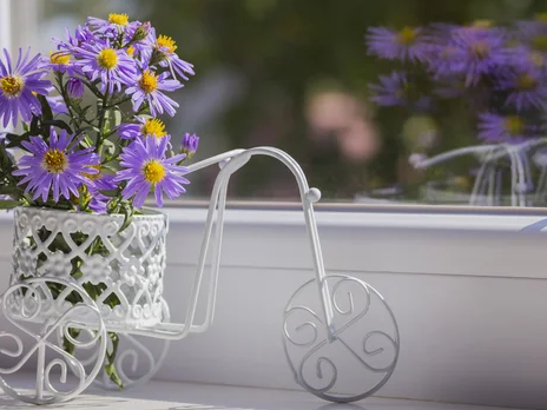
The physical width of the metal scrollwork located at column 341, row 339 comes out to 0.06 m.
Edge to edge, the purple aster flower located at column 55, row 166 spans 0.04 m.
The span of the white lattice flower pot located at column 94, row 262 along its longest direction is 0.08 m.
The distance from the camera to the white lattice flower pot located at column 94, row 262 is 0.71 m.
